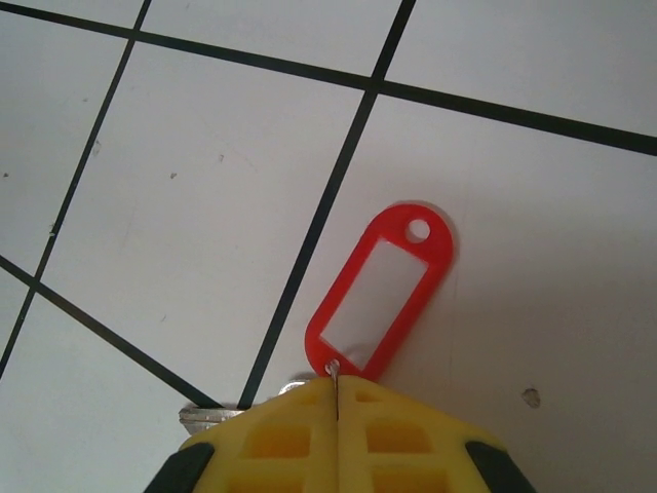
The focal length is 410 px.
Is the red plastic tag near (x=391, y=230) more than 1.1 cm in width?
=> yes
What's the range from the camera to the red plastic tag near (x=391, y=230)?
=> 10.2 cm
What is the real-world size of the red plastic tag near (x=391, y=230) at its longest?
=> 4.4 cm
